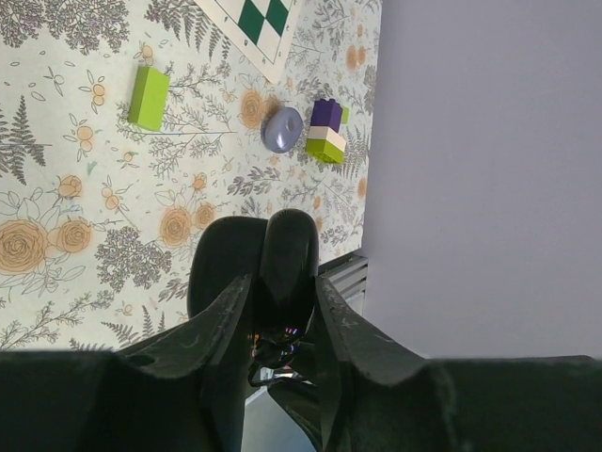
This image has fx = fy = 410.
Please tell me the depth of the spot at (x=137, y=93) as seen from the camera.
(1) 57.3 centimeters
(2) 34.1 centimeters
2
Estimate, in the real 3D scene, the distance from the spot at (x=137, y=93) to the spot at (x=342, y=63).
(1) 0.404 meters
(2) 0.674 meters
1
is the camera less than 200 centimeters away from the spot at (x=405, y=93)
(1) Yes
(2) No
1
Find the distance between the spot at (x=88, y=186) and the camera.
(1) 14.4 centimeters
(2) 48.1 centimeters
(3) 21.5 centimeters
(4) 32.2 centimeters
4
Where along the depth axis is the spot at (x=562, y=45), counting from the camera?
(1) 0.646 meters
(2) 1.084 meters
1
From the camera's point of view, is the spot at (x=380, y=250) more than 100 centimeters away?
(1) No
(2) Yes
1
